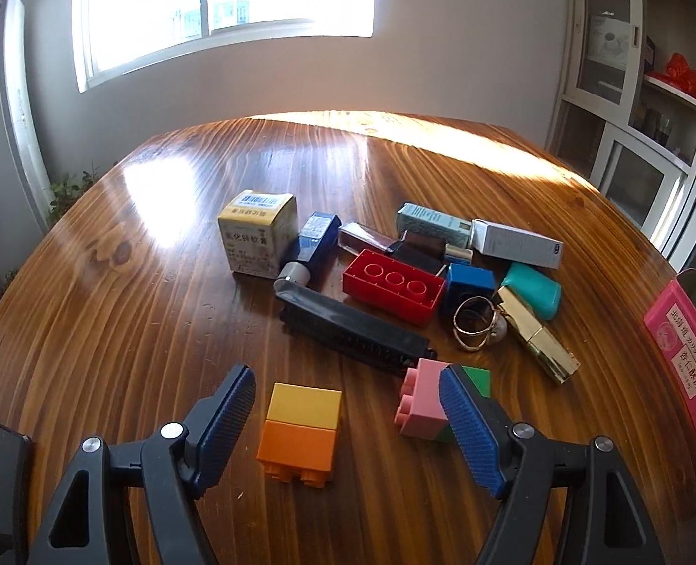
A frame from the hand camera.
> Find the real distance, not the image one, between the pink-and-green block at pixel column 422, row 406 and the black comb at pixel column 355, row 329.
2.2 inches.
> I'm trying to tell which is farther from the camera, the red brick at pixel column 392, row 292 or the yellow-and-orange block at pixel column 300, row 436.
The red brick.
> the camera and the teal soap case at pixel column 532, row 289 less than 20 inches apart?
Yes.
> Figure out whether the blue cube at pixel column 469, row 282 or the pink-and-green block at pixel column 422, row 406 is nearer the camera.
The pink-and-green block.
